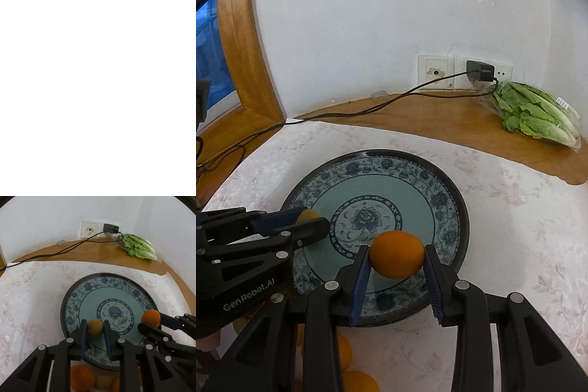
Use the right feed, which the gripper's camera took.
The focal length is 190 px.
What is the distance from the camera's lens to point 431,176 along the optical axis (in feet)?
0.597

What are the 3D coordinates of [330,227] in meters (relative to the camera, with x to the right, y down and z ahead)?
(-0.057, 0.029, 0.165)

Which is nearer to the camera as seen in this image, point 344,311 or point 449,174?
point 344,311

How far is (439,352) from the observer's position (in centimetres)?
9.4

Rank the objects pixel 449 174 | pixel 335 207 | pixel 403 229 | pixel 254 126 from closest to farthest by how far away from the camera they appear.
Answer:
pixel 403 229
pixel 335 207
pixel 449 174
pixel 254 126

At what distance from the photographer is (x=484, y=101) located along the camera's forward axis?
286 mm

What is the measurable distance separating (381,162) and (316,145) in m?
0.133

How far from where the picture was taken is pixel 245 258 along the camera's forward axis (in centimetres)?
7.1

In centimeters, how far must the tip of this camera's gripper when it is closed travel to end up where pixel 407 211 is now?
5.0

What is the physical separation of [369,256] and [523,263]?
0.130 m

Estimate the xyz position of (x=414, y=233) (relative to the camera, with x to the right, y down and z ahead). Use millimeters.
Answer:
(19, 31, 154)

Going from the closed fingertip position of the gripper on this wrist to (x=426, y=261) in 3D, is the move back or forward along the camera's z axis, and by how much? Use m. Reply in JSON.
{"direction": "back", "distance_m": 0.028}

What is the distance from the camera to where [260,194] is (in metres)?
0.210

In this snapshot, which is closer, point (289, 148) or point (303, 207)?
point (303, 207)

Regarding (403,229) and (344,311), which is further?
(403,229)

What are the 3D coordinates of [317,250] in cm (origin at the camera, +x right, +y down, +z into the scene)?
(-6.6, 4.8, 15.0)

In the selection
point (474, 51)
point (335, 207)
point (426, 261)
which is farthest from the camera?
point (474, 51)

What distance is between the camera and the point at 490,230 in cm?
15.0

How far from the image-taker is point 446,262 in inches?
4.98

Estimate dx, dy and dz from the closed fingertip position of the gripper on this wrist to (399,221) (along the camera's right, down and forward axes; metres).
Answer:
(0.001, -0.019, 0.035)

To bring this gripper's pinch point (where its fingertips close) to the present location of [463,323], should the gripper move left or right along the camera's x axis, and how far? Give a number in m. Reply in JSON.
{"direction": "right", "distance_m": 0.020}

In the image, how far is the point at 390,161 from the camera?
0.203 metres

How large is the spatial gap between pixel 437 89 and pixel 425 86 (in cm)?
3.0

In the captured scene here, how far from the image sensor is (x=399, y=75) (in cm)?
35.8

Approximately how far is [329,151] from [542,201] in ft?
0.940

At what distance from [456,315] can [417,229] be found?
0.098 meters

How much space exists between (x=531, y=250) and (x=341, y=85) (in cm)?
44.5
